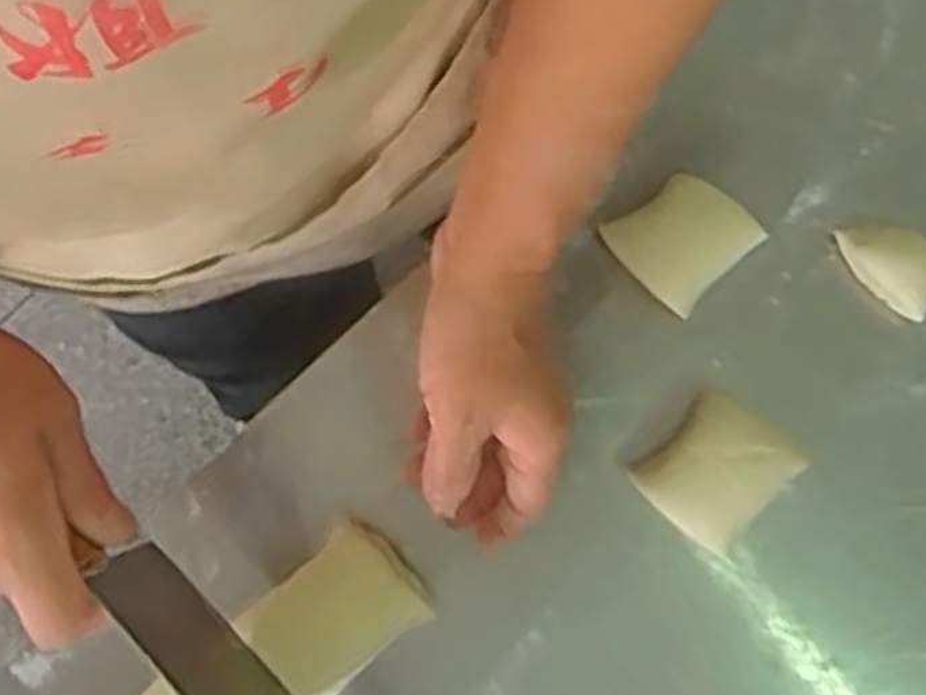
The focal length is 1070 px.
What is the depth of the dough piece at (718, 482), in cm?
52.0
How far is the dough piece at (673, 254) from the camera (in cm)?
54.2
